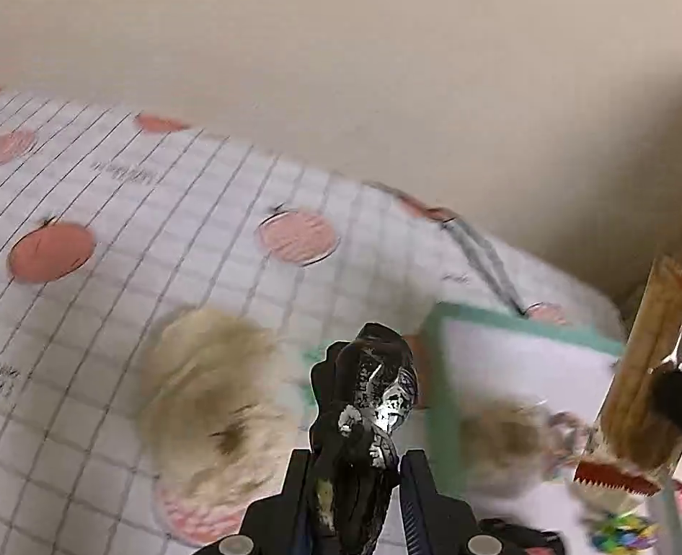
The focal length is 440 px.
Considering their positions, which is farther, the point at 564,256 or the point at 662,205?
the point at 564,256

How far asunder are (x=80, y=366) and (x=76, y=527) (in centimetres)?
9.8

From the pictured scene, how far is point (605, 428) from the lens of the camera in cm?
14.4

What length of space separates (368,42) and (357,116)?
0.289 feet

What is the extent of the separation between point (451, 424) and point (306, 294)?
14.0 cm

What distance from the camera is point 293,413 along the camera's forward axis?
0.258 meters

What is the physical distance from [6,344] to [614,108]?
0.584 m

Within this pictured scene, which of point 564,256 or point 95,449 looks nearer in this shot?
point 95,449

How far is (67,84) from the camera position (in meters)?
0.471

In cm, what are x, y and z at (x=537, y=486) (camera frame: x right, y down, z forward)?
(14.1, 14.4, 26.7)

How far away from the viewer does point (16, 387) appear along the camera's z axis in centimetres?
20.9

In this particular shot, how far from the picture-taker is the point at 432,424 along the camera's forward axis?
0.278m

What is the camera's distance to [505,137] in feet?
1.492

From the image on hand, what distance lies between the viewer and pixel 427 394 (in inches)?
11.59

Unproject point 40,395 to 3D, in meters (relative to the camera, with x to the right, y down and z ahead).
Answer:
(-0.180, 0.062, 0.212)

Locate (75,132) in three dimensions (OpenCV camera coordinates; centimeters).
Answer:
(-26.9, -15.9, 37.9)

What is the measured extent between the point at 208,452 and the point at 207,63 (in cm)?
42.0

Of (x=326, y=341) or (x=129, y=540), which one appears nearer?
(x=129, y=540)

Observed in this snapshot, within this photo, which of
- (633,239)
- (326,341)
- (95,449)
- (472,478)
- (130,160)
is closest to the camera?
(95,449)

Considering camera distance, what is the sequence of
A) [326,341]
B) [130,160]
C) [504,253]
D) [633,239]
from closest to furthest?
1. [326,341]
2. [130,160]
3. [504,253]
4. [633,239]

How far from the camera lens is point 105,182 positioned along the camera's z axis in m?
0.344

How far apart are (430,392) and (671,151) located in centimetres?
41.7

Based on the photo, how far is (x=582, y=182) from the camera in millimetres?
466
